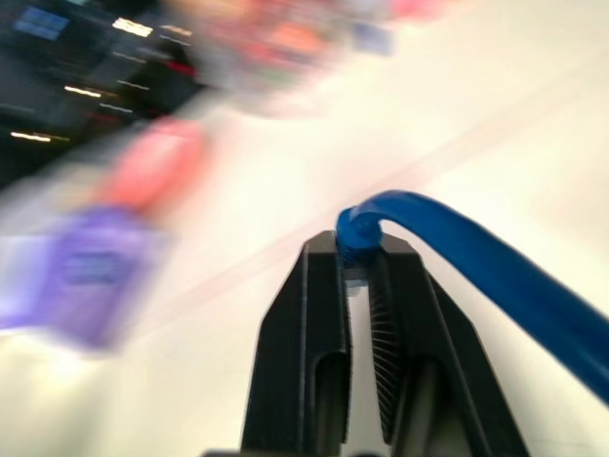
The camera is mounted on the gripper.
The distance between the camera and the surface at (418,178) comes out to 20.6cm.
The depth at the surface at (78,238) is 31.2cm.
Given the surface at (458,242) and the surface at (60,239), the farther one from the lens is the surface at (60,239).
